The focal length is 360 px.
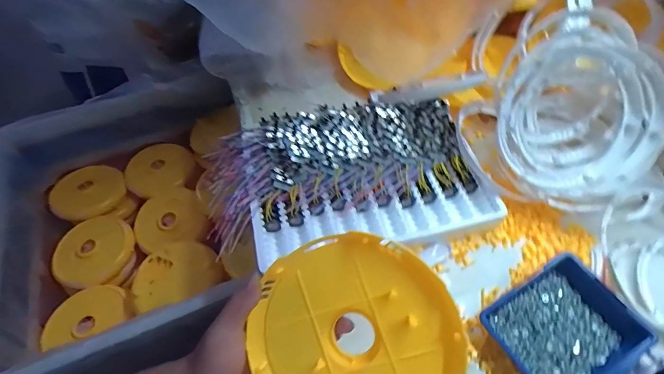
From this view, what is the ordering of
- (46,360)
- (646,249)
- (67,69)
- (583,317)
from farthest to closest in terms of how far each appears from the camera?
(67,69)
(46,360)
(646,249)
(583,317)

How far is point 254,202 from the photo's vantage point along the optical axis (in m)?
0.513

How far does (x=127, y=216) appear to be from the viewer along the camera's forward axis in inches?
39.02

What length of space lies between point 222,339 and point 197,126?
0.815 metres

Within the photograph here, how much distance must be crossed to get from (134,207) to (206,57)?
519 millimetres

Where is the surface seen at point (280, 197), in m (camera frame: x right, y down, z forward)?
(-0.075, 0.015, 0.524)

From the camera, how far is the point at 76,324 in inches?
29.52

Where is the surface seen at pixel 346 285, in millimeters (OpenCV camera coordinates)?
(13, 87, 322)

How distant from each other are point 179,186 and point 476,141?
0.728 metres

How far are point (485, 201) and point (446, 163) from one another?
7.9 centimetres

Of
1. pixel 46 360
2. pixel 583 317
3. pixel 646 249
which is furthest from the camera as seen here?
pixel 46 360

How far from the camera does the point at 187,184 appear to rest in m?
0.940

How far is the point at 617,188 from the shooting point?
481 millimetres

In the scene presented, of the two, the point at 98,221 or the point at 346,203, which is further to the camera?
the point at 98,221

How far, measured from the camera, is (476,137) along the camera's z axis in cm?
61.8

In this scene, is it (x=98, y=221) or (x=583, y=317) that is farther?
(x=98, y=221)

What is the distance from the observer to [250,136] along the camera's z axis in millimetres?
573

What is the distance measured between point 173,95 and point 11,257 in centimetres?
49.8

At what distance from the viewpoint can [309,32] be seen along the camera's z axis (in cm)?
66.3

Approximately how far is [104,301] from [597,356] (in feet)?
2.890

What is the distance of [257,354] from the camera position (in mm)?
330

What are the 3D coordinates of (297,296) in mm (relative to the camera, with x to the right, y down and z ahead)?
(-31, 99, 327)

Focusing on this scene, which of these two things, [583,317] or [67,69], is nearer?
[583,317]
